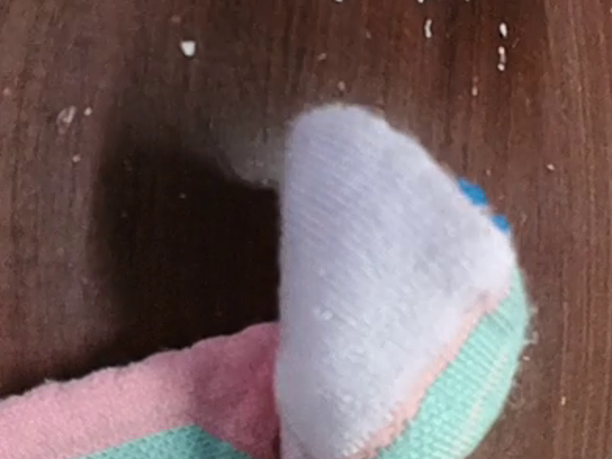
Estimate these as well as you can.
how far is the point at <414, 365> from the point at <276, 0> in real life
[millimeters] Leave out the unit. 84
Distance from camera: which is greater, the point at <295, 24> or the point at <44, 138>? point at <295, 24>
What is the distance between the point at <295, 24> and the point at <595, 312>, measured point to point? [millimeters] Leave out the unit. 155
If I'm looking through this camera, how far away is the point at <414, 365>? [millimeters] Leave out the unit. 65
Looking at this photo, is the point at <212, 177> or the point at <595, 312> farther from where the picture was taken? point at <595, 312>
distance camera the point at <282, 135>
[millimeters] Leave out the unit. 111
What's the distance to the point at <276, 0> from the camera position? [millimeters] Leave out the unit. 110
